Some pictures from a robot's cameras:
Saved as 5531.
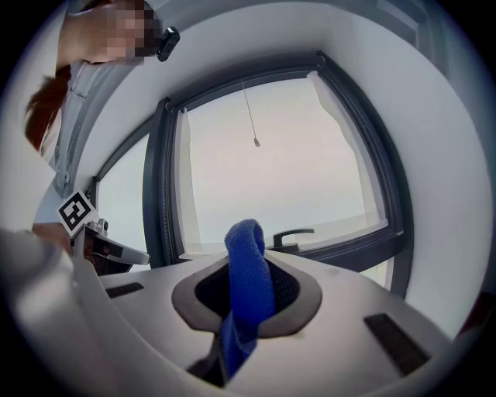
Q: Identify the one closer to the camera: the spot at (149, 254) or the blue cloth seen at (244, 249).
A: the blue cloth seen at (244, 249)
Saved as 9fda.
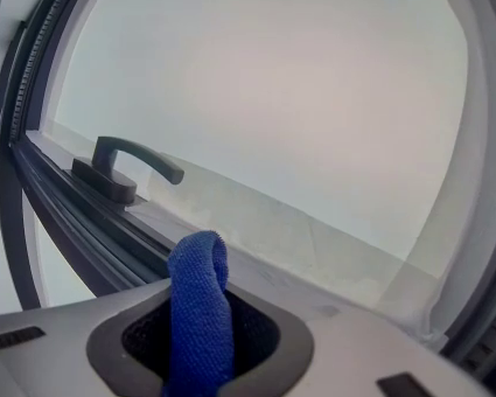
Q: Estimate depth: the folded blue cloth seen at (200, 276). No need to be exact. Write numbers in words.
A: seventy-two millimetres
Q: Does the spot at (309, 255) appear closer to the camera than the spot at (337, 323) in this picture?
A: no
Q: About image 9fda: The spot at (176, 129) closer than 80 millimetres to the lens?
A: no
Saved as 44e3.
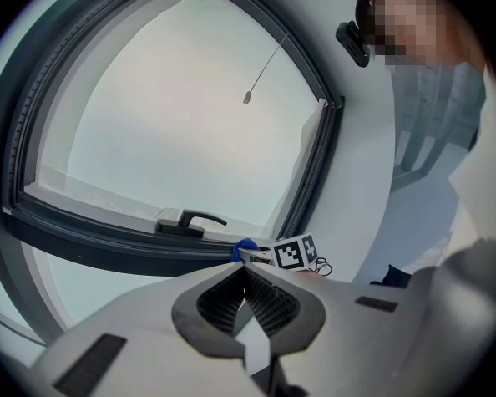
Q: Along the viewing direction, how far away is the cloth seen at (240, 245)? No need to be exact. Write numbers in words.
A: three hundred thirty-eight millimetres
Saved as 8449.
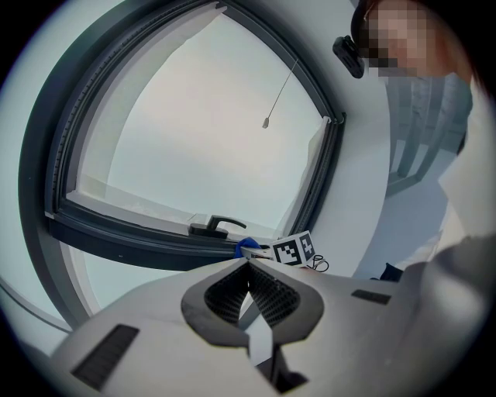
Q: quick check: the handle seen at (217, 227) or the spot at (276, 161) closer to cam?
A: the handle seen at (217, 227)
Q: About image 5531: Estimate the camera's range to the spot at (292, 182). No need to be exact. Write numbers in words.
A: three hundred seventy-three millimetres
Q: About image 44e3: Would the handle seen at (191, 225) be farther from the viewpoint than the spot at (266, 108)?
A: no
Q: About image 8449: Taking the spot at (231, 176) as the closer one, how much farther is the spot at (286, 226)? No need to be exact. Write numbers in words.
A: two hundred one millimetres
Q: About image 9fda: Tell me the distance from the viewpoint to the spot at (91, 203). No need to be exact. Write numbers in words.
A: one hundred twenty-seven millimetres
